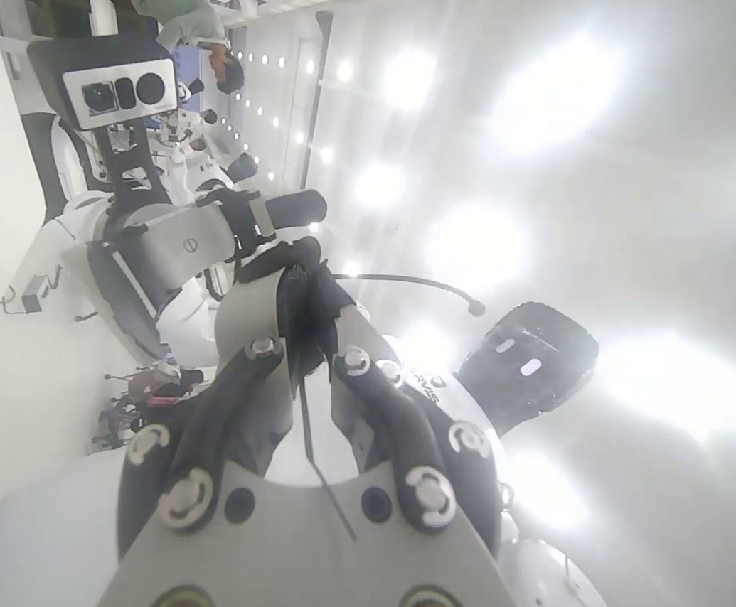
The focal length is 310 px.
Please tell me the depth of the spot at 540,450 as seen from the camera. [metres] A rough figure will do. Just the number. 3.4
i need the depth for the spot at 227,330
[metres] A rough figure will do. Just the number. 0.1
Is the gap between the camera and the spot at 612,124 smaller than 1 m? Reply YES or NO. NO.
